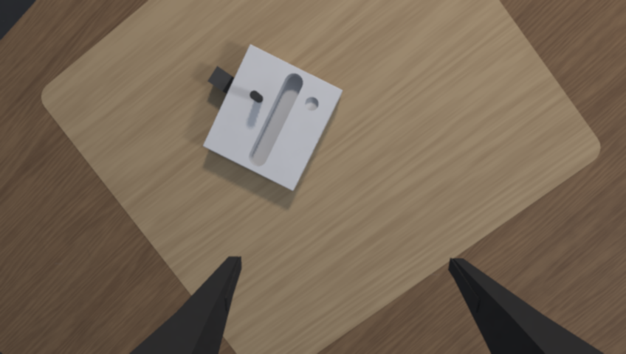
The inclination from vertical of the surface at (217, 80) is 90 deg.
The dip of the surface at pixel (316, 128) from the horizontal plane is 0 deg.
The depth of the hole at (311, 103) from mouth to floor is 0.5 cm.
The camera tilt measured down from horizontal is 85 deg.
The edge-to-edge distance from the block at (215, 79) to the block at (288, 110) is 0.4 cm.
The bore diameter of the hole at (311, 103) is 1.4 cm.
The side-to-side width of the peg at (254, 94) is 0.9 cm.
